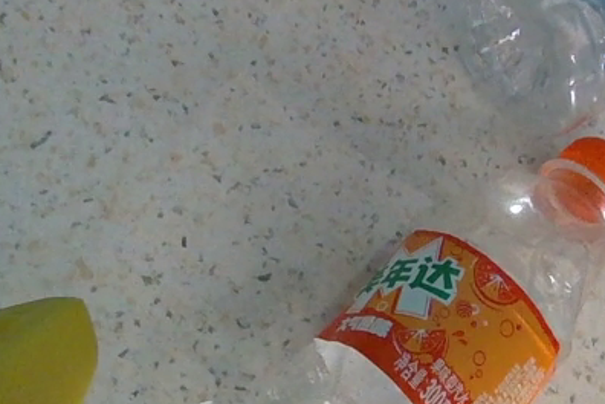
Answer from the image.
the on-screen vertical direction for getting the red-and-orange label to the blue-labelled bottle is up
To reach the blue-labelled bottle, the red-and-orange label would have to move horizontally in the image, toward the right.
